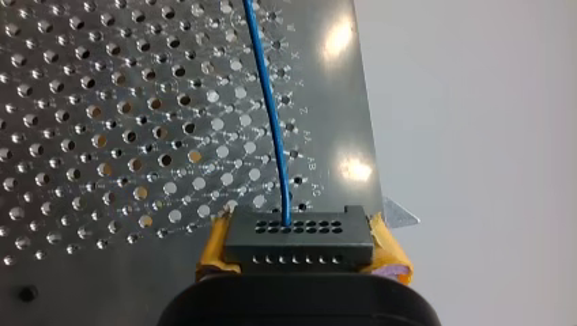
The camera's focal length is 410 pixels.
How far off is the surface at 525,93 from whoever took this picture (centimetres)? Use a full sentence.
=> The surface at 525,93 is at a depth of 34.1 centimetres.
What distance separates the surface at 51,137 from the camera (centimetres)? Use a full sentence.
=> The surface at 51,137 sits 27.4 centimetres from the camera.
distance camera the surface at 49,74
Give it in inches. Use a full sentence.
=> The surface at 49,74 has a depth from the camera of 10.7 inches.
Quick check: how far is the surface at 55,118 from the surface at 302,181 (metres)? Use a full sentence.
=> The distance from the surface at 55,118 to the surface at 302,181 is 0.173 metres.
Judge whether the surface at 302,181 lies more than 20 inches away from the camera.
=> no
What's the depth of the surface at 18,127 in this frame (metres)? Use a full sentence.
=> Along the camera's viewing axis, the surface at 18,127 is 0.271 metres out.
